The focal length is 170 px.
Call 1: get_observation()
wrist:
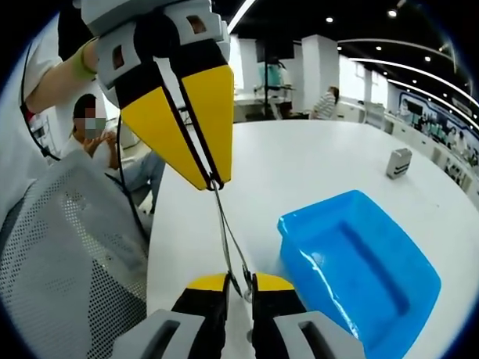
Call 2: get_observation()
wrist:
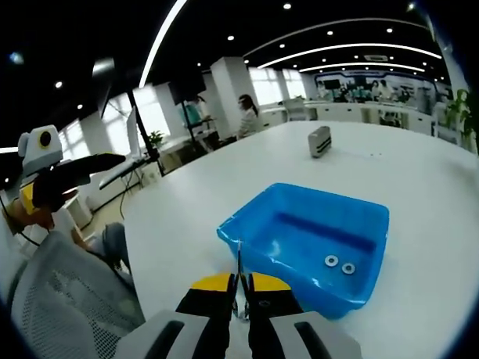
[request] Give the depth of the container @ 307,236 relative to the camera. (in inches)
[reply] 7.7
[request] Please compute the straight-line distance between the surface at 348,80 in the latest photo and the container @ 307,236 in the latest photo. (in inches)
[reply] 237.3
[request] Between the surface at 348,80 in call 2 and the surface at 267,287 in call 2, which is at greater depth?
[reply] surface at 348,80 in call 2
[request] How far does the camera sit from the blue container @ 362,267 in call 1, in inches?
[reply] 4.9
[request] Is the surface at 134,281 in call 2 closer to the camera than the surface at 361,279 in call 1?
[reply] no
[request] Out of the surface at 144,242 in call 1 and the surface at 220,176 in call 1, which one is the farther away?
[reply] surface at 144,242 in call 1
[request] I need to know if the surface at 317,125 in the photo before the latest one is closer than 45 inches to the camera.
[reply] yes
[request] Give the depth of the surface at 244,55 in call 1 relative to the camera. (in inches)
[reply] 138.7
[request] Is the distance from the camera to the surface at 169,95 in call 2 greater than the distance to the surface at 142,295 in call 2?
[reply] yes
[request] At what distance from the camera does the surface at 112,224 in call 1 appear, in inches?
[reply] 6.0
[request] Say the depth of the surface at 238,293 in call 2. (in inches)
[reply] 5.9
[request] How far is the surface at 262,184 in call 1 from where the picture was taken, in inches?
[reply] 10.9
